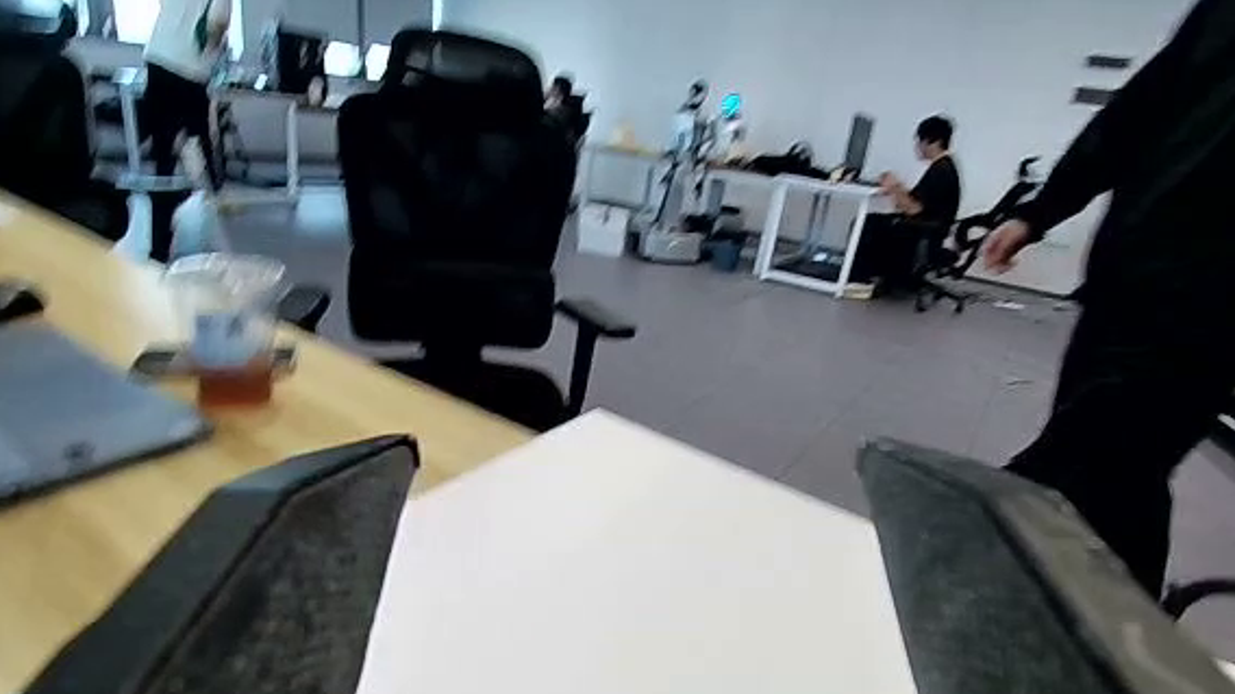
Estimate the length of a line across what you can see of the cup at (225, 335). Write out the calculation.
Physical span ≈ 13.2 cm
Endpoints: (225, 255), (225, 403)
Span in pixels = 403 − 255 = 148 px
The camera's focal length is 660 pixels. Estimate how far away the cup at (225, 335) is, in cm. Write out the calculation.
Distance = focal length × physical span / span in pixels = 660 × 13.2 / 148 = 58.9 cm
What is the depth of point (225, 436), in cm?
55.0
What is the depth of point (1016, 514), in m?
0.065
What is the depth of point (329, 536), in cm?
7.3
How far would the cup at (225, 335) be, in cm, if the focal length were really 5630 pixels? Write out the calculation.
Distance = focal length × physical span / span in pixels = 5630 × 13.2 / 148 = 502.1 cm
